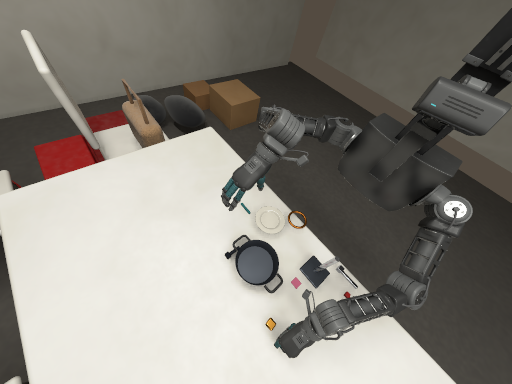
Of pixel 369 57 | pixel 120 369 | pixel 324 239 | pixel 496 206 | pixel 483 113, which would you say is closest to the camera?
pixel 483 113

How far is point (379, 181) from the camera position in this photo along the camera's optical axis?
2.426 ft

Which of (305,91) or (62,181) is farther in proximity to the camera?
(305,91)

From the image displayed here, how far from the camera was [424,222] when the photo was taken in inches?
27.38

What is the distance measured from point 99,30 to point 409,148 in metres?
2.980

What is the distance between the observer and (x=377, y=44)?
361.5cm

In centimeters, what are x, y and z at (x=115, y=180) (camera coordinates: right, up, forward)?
(-68.6, 5.6, 91.8)

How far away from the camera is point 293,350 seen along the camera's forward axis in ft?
1.846

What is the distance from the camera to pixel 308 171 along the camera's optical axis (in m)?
2.291

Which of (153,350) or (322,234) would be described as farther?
(322,234)

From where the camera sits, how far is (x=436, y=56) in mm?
3116

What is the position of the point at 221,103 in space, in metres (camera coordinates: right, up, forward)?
(-0.432, 1.108, 2.352)

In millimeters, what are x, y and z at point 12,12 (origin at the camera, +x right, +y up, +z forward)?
(-2061, 1519, 1591)

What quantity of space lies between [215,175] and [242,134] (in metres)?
1.589

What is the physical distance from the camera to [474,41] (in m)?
2.771

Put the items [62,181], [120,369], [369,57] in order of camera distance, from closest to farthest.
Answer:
[120,369] < [62,181] < [369,57]

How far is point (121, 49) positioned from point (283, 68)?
2.875m

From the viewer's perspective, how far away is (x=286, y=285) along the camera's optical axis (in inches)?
30.51

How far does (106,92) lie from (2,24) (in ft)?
2.762

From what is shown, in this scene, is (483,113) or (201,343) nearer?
(483,113)

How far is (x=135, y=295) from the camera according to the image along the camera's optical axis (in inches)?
26.45

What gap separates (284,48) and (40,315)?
4623mm

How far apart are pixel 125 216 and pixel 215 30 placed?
3040 millimetres
